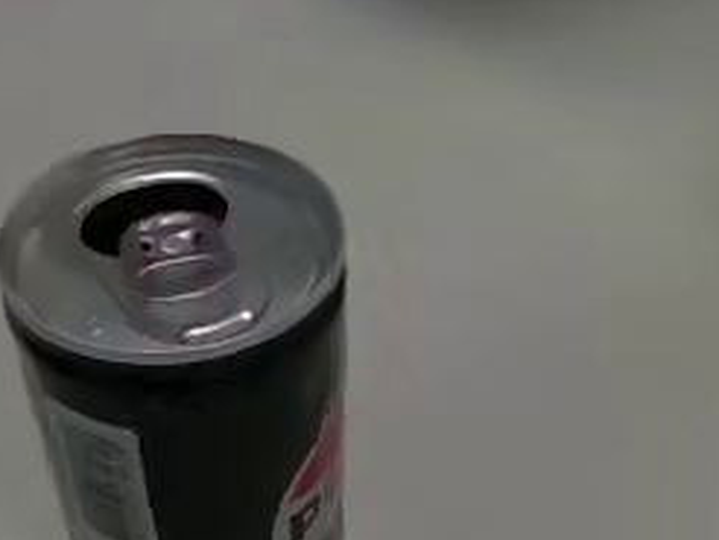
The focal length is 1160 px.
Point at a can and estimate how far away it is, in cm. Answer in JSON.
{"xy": [179, 345], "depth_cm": 15.9}
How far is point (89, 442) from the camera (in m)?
0.17
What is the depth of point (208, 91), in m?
0.38
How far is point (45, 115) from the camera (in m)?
0.37
